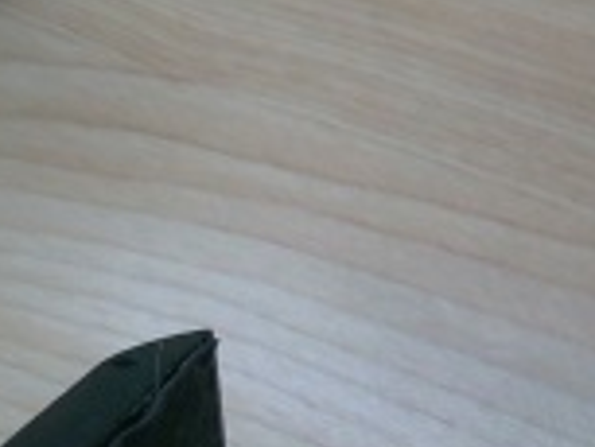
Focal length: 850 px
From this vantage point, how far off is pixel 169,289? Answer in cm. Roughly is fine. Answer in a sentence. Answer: The depth is 16 centimeters.
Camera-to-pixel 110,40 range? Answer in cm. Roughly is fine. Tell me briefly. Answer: Close to 19 centimeters.
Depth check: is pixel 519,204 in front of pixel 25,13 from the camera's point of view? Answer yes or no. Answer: Yes
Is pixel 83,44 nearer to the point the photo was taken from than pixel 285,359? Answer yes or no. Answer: No
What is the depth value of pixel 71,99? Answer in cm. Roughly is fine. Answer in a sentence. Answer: Pixel 71,99 sits about 19 centimeters away.
